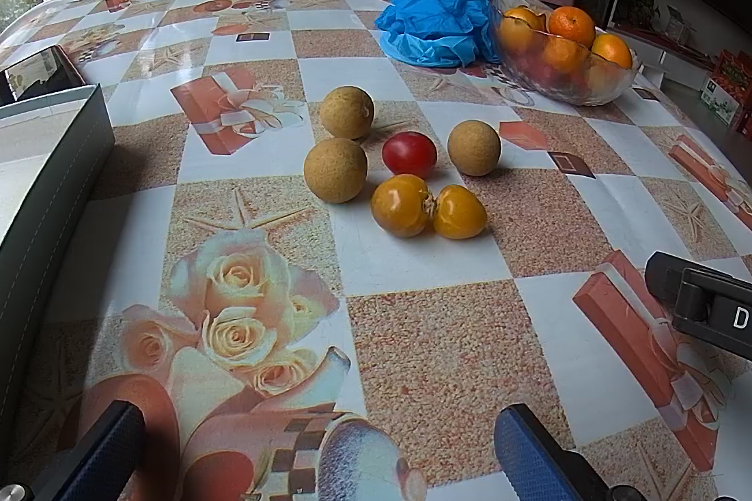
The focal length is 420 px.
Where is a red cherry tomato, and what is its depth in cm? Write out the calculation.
Position in the image: (408, 153)
Edge pixels: (382, 148), (437, 158)
Size in pixels = √((437 - 382)² + (158 - 148)²) = 56 px
Real size ≈ 2.3 cm
Distance = focal length · real size / size in pixels = 420 · 2.3 / 56 = 17.2 cm
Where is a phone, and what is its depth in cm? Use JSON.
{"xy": [47, 69], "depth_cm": 26.0}
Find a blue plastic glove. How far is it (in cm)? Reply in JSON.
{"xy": [438, 26], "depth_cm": 25.0}
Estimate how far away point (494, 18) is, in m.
0.232
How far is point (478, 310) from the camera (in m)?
0.137
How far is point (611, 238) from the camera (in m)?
0.162
